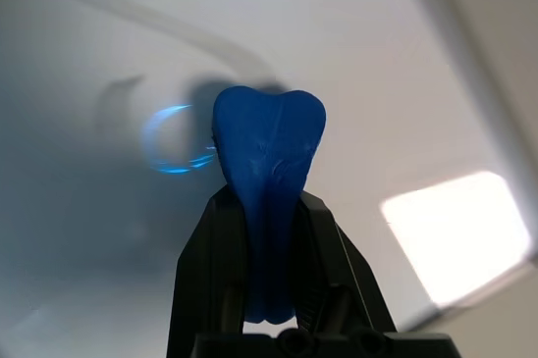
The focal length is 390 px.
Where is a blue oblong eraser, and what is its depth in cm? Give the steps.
Pixel: (268, 164)
Edge pixels: (254, 322), (271, 93)
Size in pixels = √((271 − 254)² + (322 − 93)²) = 230 px
Actual size ≈ 7.2 cm
Distance from the camera = focal length × actual size ÷ size in pixels = 390 × 7.2 ÷ 230 = 12.2 cm
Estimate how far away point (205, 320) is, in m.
0.076
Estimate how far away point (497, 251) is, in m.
0.187
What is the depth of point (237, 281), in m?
0.086
